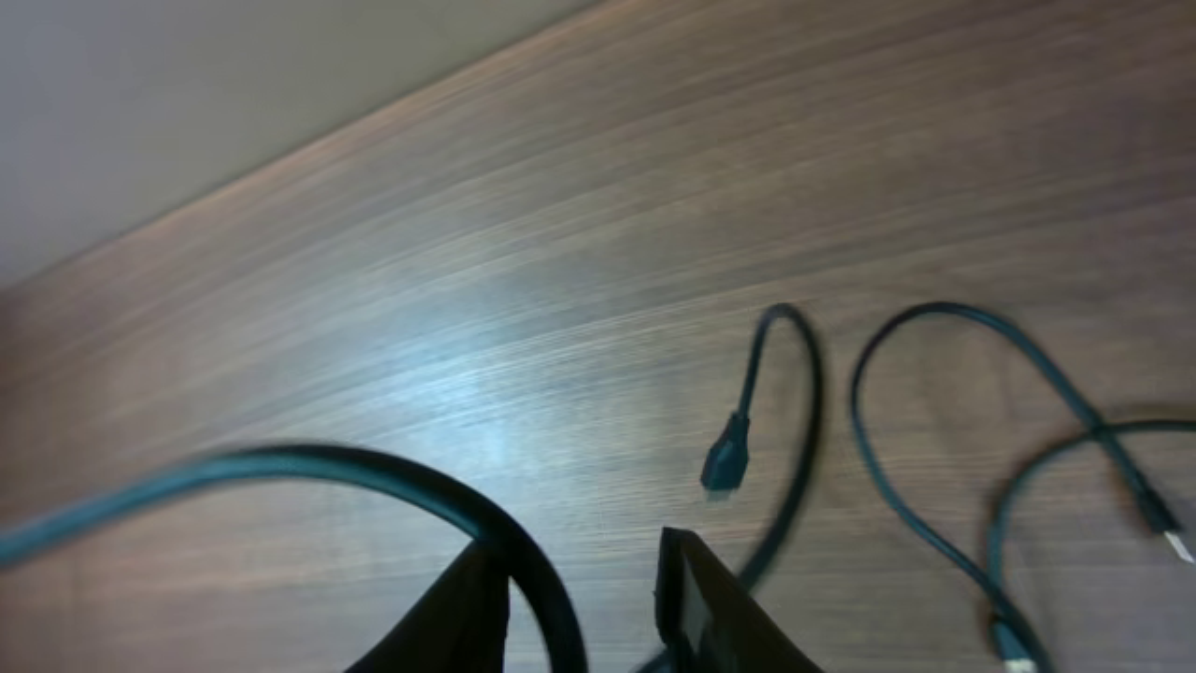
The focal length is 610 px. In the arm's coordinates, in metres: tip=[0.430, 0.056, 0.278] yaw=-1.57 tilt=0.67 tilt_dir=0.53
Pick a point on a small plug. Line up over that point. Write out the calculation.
Small plug: pixel (724, 468)
Spot straight below the gripper: (777, 457)
Error right in the picture: about -0.031 m
Error up in the picture: about -0.007 m
Picture right, in the arm's axes = (cos(yaw), sin(yaw)) = (cos(-1.57), sin(-1.57)) = (0.001, -1.000)
Picture up, in the arm's axes = (-sin(yaw), cos(yaw)) = (1.000, 0.001)
Move = error right * picture right + error up * picture up = -0.031 * (0.001, -1.000) + (-0.007) * (1.000, 0.001) = (-0.007, 0.031) m
Goal = tip + move = (0.430, 0.056) + (-0.007, 0.031) = (0.423, 0.087) m
Length of the move = sqrt((-0.007)^2 + 0.031^2) = 0.032 m
Lined up already (within 0.02 m)? 0.032 >= 0.02, so no
